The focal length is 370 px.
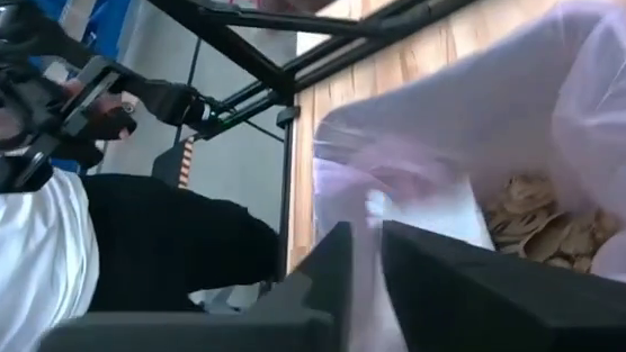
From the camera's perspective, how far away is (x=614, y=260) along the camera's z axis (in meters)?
0.178

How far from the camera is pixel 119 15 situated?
150.28 inches

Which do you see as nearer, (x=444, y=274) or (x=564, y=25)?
(x=444, y=274)

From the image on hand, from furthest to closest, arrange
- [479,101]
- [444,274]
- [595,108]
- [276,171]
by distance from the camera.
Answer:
[276,171] → [479,101] → [595,108] → [444,274]

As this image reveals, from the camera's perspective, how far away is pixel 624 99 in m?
0.170

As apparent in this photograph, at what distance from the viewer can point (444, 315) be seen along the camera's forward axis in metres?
0.066

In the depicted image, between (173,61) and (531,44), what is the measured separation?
350.3 centimetres

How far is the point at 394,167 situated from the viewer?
313mm

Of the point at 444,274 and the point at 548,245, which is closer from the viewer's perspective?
the point at 444,274

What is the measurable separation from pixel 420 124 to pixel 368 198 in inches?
2.87

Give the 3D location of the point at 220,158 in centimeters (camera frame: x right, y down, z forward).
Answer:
(-58.5, -11.4, 234.0)

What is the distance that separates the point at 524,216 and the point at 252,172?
5.966 ft

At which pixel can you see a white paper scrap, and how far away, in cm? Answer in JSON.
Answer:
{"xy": [370, 205], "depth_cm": 30.0}

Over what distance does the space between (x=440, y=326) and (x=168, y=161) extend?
279.2 cm

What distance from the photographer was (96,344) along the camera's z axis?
3.9 centimetres

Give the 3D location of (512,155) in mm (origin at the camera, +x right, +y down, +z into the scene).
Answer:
(174, -18, 308)

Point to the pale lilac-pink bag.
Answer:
(554, 91)

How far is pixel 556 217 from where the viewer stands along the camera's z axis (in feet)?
1.019

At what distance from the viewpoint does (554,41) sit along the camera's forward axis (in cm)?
21.0
